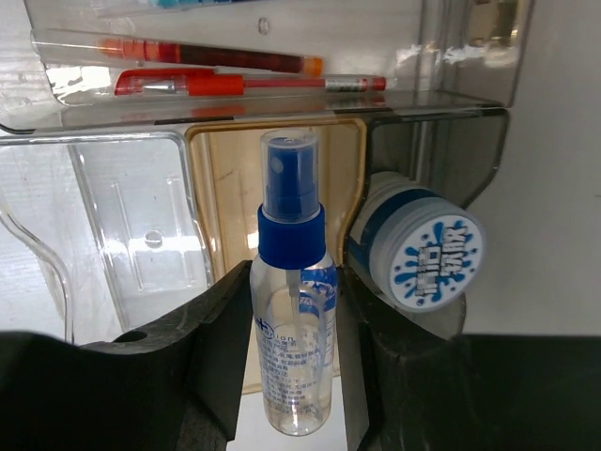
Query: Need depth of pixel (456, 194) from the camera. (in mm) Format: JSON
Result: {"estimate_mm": 247}
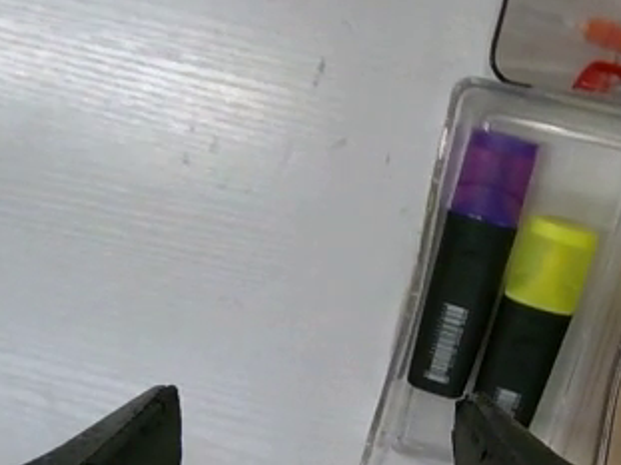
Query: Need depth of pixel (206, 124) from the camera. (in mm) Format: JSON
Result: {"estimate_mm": 324}
